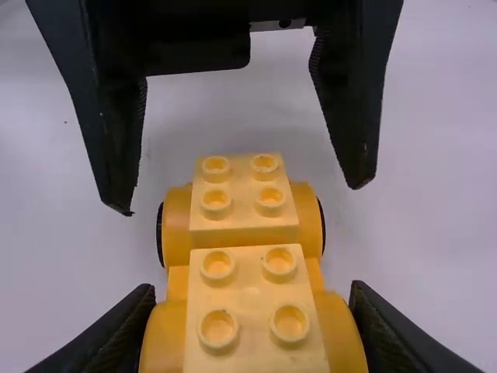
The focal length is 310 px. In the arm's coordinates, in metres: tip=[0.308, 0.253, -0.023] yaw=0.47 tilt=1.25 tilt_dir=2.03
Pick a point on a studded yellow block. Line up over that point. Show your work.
Studded yellow block: pixel (252, 322)
Going straight down, the gripper lands at: (251, 301)
Gap right in the picture ≈ 0.000 m
Gap up in the picture ≈ -0.016 m
Picture right, in the arm's axes = (cos(yaw), sin(yaw)) = (cos(0.47), sin(0.47)) = (0.892, 0.453)
Picture up, in the arm's axes = (-sin(yaw), cos(yaw)) = (-0.453, 0.892)
Move = gap right · picture right + gap up · picture up = 0.000 · (0.892, 0.453) + (-0.016) · (-0.453, 0.892) = (0.007, -0.014) m
Goal = tip + move = (0.308, 0.253) + (0.007, -0.014) = (0.315, 0.239) m
Distance to move = √(0.007² + (-0.014)²) = 0.016 m
Lined up before the move (within 0.02 m)? 0.016 < 0.02, so yes
